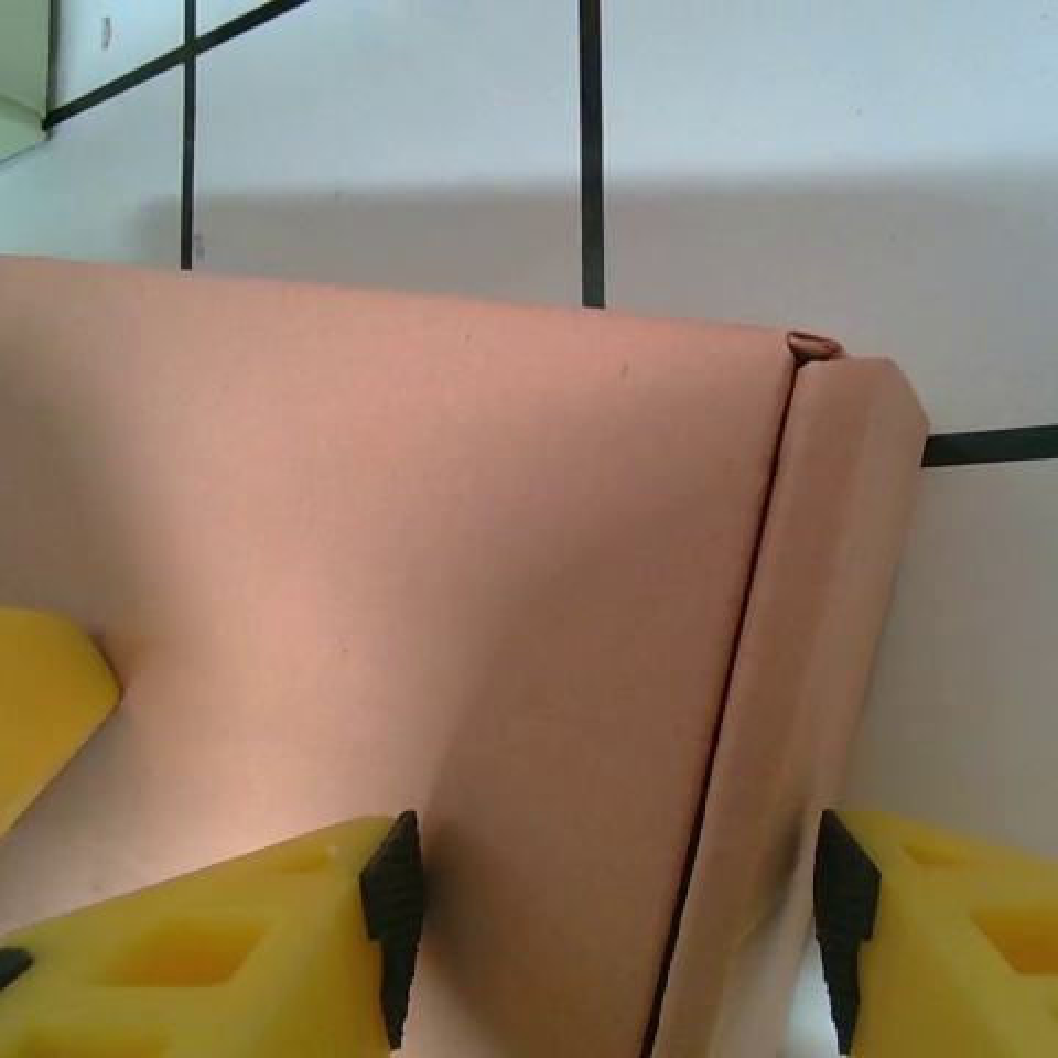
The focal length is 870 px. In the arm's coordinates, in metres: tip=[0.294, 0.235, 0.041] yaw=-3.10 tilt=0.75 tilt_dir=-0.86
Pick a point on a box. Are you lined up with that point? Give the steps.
Box: at (380, 552)
Where the gripper would land, going straight down: (618, 859)
Error right in the picture ≈ -0.026 m
Error up in the picture ≈ 0.034 m
Picture right, in the arm's axes = (cos(yaw), sin(yaw)) = (cos(-3.10), sin(-3.10)) = (-0.999, -0.042)
Picture up, in the arm's axes = (-sin(yaw), cos(yaw)) = (0.042, -0.999)
Move = error right * picture right + error up * picture up = -0.026 * (-0.999, -0.042) + 0.034 * (0.042, -0.999) = (0.027, -0.033) m
New position = tip + move = (0.294, 0.235) + (0.027, -0.033) = (0.321, 0.202) m
Length of the move = sqrt(0.027^2 + (-0.033)^2) = 0.043 m
Lined up (within 0.02 m)? 0.043 >= 0.02, so no
